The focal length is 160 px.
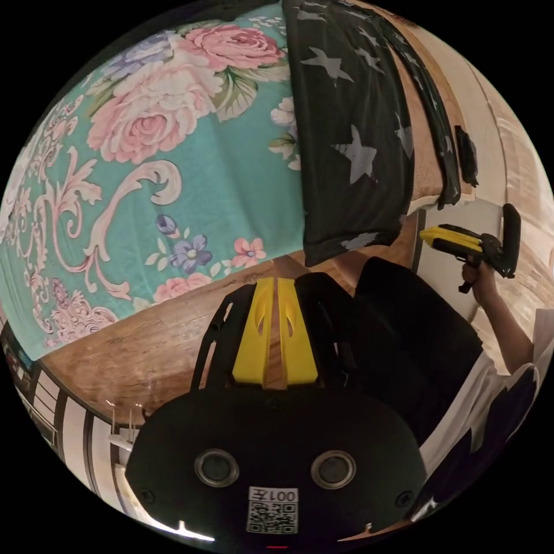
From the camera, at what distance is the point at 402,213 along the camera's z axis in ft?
0.894

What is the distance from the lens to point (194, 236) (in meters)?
0.178

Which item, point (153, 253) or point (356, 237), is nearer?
point (153, 253)

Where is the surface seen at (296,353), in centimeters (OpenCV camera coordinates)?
(0.8, 3.3, 7.0)

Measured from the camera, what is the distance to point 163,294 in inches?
7.83

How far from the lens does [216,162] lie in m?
0.145

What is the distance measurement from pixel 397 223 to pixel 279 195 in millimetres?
275

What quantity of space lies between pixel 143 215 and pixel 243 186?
0.407ft

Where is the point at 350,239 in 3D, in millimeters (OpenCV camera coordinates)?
(123, -76, 266)

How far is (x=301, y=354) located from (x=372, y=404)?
0.125 ft

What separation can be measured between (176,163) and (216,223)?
0.288 feet

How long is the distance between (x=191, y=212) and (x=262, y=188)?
0.090 metres

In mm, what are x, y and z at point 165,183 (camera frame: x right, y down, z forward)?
(-128, -111, 135)

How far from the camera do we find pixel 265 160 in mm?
165

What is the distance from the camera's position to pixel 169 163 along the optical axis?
12.6 cm

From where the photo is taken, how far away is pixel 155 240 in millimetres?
159

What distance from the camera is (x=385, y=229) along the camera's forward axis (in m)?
0.287

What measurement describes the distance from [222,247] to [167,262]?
2.96 inches

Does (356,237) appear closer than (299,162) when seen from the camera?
No

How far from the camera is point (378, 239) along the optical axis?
301 mm
